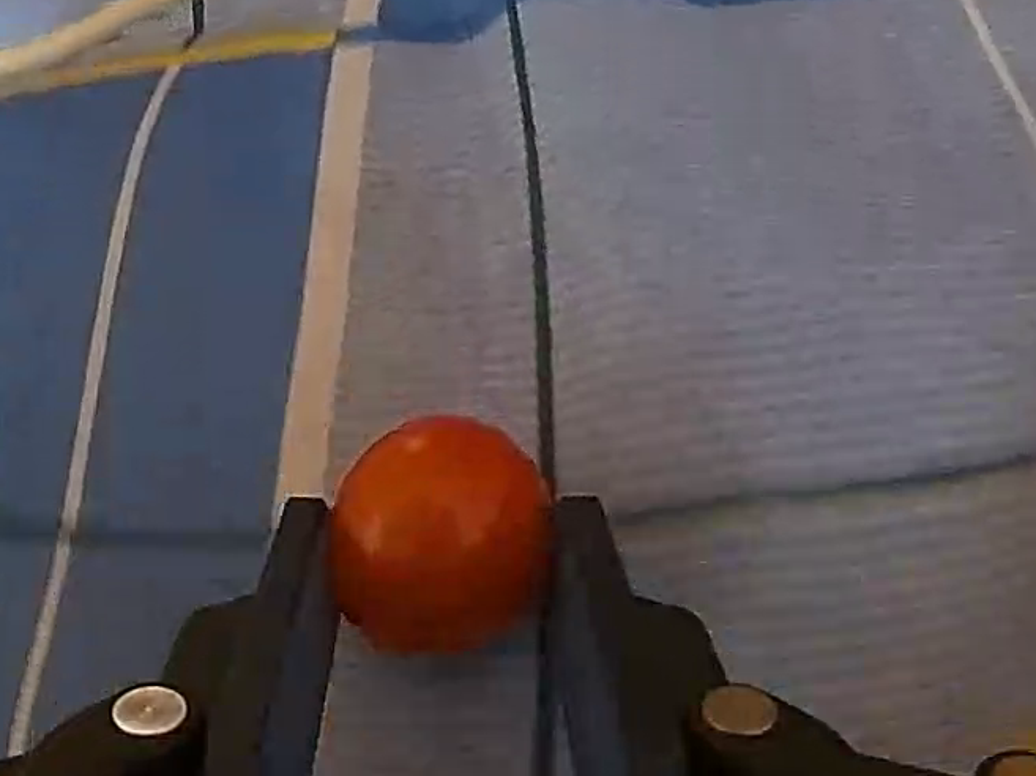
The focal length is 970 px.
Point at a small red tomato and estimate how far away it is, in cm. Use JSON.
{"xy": [442, 555], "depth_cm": 10.4}
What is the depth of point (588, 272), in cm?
15.3
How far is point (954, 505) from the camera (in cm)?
11.6
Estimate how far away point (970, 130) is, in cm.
15.3
